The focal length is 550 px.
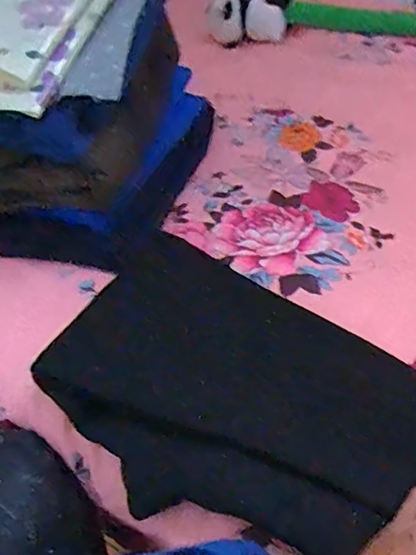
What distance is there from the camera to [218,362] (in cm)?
53.7

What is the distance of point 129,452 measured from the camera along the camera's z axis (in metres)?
0.495

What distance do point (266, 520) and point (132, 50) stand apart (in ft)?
1.551

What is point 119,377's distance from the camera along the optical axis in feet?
1.722

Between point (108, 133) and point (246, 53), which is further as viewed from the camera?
point (246, 53)

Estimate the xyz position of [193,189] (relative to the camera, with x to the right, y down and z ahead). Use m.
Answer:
(-0.017, -0.109, 0.744)

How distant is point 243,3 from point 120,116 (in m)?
0.453

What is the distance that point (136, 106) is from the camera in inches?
24.84

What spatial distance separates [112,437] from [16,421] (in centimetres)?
12.2

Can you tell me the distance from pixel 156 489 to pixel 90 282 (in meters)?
0.252

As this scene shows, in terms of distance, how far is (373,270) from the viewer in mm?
612

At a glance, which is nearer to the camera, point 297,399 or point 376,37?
point 297,399

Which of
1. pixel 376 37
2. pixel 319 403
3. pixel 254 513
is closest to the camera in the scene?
pixel 254 513

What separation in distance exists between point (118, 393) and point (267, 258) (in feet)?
0.750

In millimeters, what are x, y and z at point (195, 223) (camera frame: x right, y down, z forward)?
(-13, -59, 667)

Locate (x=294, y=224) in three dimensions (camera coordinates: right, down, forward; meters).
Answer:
(0.104, -0.060, 0.667)

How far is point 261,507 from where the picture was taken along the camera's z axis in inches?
18.30

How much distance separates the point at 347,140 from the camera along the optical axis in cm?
77.1

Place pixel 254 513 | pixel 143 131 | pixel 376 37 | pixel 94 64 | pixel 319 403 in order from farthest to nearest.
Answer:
1. pixel 376 37
2. pixel 143 131
3. pixel 94 64
4. pixel 319 403
5. pixel 254 513

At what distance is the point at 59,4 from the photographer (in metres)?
0.577

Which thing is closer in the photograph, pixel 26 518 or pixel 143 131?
pixel 26 518

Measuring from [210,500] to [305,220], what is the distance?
35.2 cm

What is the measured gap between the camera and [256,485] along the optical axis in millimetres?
476
